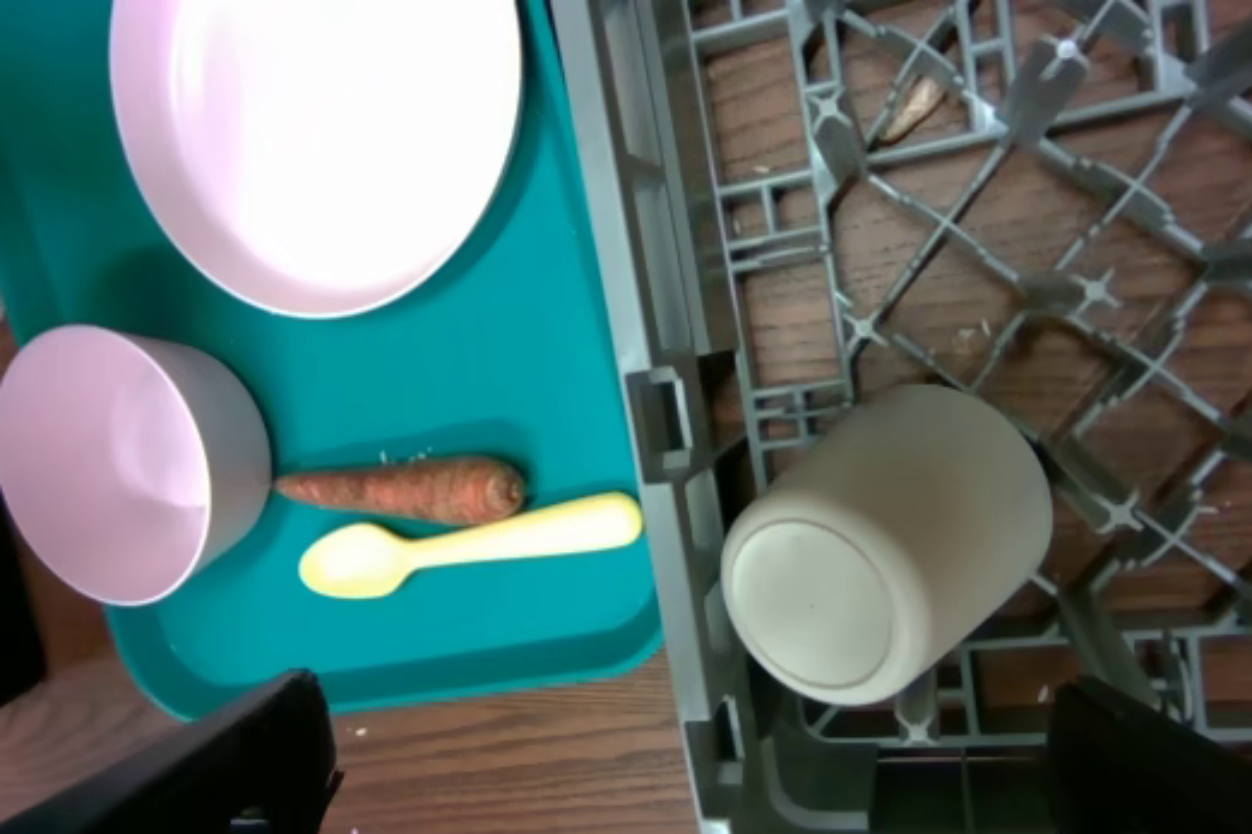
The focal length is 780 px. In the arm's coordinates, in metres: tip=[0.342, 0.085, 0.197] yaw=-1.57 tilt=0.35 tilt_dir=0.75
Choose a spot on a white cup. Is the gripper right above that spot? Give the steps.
White cup: at (887, 544)
Going straight down, the gripper lands at: (783, 512)
Offset right in the image ≈ 0.024 m
Offset up in the image ≈ -0.004 m
Image right, in the arm's axes = (cos(yaw), sin(yaw)) = (cos(-1.57), sin(-1.57)) = (0.001, -1.000)
Image up, in the arm's axes = (-sin(yaw), cos(yaw)) = (1.000, 0.001)
Move = offset right * image right + offset up * image up = 0.024 * (0.001, -1.000) + (-0.004) * (1.000, 0.001) = (-0.004, -0.024) m
New position = tip + move = (0.342, 0.085) + (-0.004, -0.024) = (0.338, 0.061) m
Length of the move = sqrt((-0.004)^2 + (-0.024)^2) = 0.024 m
Lined up (within 0.02 m)? 0.024 >= 0.02, so no
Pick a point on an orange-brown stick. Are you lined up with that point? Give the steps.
Orange-brown stick: at (464, 491)
Going straight down, the gripper lands at: (783, 512)
Offset right in the image ≈ -0.135 m
Offset up in the image ≈ -0.026 m, after correcting for the viewing angle (in raw pixels, the point is above the landing spot)
Image right, in the arm's axes = (cos(yaw), sin(yaw)) = (cos(-1.57), sin(-1.57)) = (0.001, -1.000)
Image up, in the arm's axes = (-sin(yaw), cos(yaw)) = (1.000, 0.001)
Move = offset right * image right + offset up * image up = -0.135 * (0.001, -1.000) + (-0.026) * (1.000, 0.001) = (-0.026, 0.135) m
New position = tip + move = (0.342, 0.085) + (-0.026, 0.135) = (0.316, 0.220) m
Length of the move = sqrt((-0.026)^2 + 0.135^2) = 0.137 m
Lined up (within 0.02 m)? 0.137 >= 0.02, so no
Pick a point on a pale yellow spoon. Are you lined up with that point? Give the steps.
Pale yellow spoon: at (364, 561)
Going straight down, the gripper lands at: (783, 512)
Offset right in the image ≈ -0.192 m
Offset up in the image ≈ -0.064 m
Image right, in the arm's axes = (cos(yaw), sin(yaw)) = (cos(-1.57), sin(-1.57)) = (0.001, -1.000)
Image up, in the arm's axes = (-sin(yaw), cos(yaw)) = (1.000, 0.001)
Move = offset right * image right + offset up * image up = -0.192 * (0.001, -1.000) + (-0.064) * (1.000, 0.001) = (-0.064, 0.192) m
New position = tip + move = (0.342, 0.085) + (-0.064, 0.192) = (0.278, 0.277) m
Length of the move = sqrt((-0.064)^2 + 0.192^2) = 0.202 m
Lined up (within 0.02 m)? 0.202 >= 0.02, so no
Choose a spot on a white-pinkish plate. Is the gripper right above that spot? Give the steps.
White-pinkish plate: at (316, 111)
Going straight down, the gripper lands at: (783, 512)
Offset right in the image ≈ -0.209 m
Offset up in the image ≈ 0.124 m
Image right, in the arm's axes = (cos(yaw), sin(yaw)) = (cos(-1.57), sin(-1.57)) = (0.001, -1.000)
Image up, in the arm's axes = (-sin(yaw), cos(yaw)) = (1.000, 0.001)
Move = offset right * image right + offset up * image up = -0.209 * (0.001, -1.000) + 0.124 * (1.000, 0.001) = (0.124, 0.209) m
New position = tip + move = (0.342, 0.085) + (0.124, 0.209) = (0.466, 0.294) m
Length of the move = sqrt(0.124^2 + 0.209^2) = 0.243 m
Lined up (within 0.02 m)? 0.243 >= 0.02, so no
